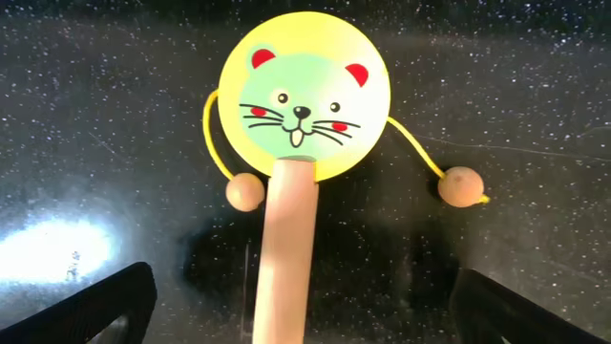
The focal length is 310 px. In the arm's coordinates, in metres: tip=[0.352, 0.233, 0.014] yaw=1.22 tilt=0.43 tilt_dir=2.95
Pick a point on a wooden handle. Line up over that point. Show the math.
Wooden handle: pixel (287, 258)
Where the gripper would land: (304, 270)
Gap right in the image ≈ -0.003 m
Gap up in the image ≈ 0.009 m
Image right, in the arm's axes = (cos(yaw), sin(yaw)) = (cos(1.22), sin(1.22)) = (0.344, 0.939)
Image up, in the arm's axes = (-sin(yaw), cos(yaw)) = (-0.939, 0.344)
Move = gap right × image right + gap up × image up = -0.003 × (0.344, 0.939) + 0.009 × (-0.939, 0.344) = (-0.009, 0.000) m
New position = tip + move = (0.352, 0.233) + (-0.009, 0.000) = (0.343, 0.233) m
Length of the move = √((-0.009)² + 0.000²) = 0.009 m
Lined up to begin with (within 0.02 m)? 0.009 < 0.02, so yes
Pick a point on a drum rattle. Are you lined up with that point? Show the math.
Drum rattle: pixel (304, 96)
Where the gripper would land: (304, 270)
Gap right in the image ≈ -0.001 m
Gap up in the image ≈ 0.052 m
Image right, in the arm's axes = (cos(yaw), sin(yaw)) = (cos(1.22), sin(1.22)) = (0.344, 0.939)
Image up, in the arm's axes = (-sin(yaw), cos(yaw)) = (-0.939, 0.344)
Move = gap right × image right + gap up × image up = -0.001 × (0.344, 0.939) + 0.052 × (-0.939, 0.344) = (-0.049, 0.017) m
New position = tip + move = (0.352, 0.233) + (-0.049, 0.017) = (0.303, 0.250) m
Length of the move = √((-0.049)² + 0.017²) = 0.052 m
Lined up (within 0.02 m)? 0.052 ≥ 0.02, so no
